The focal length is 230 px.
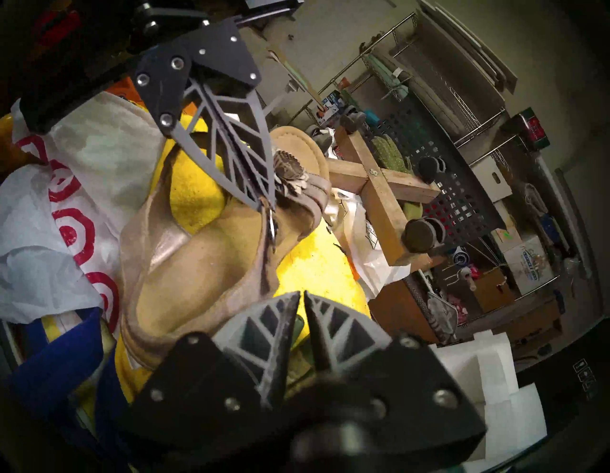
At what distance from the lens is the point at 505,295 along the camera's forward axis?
63.00 inches

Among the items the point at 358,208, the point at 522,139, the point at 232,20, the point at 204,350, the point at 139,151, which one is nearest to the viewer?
the point at 204,350

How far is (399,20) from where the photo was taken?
2076mm

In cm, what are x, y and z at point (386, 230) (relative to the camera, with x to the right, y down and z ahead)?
(12.7, -0.1, 34.1)

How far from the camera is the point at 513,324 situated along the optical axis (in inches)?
70.68

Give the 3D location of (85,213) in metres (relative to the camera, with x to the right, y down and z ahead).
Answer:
(-0.143, -0.011, 0.131)

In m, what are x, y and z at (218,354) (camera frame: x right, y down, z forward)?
(-0.025, 0.037, 0.066)

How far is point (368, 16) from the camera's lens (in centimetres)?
223.8

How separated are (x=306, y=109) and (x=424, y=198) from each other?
230.7cm

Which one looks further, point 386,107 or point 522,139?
point 386,107

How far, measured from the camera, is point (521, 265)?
153.4 cm

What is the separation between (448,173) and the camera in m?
0.628

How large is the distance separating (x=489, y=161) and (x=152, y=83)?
213.5 centimetres

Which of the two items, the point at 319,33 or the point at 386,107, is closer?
the point at 386,107

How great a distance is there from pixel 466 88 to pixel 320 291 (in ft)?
7.978

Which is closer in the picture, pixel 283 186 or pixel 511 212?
pixel 283 186

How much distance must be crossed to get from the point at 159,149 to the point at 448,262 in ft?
7.117

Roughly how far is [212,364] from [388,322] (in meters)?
1.883

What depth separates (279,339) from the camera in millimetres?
79

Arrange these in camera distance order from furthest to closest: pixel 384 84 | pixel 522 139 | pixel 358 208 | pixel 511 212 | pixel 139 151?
pixel 384 84 → pixel 511 212 → pixel 522 139 → pixel 358 208 → pixel 139 151

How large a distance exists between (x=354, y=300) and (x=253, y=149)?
249 mm

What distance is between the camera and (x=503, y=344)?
72.3 centimetres

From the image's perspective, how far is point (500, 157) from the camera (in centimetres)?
152.7
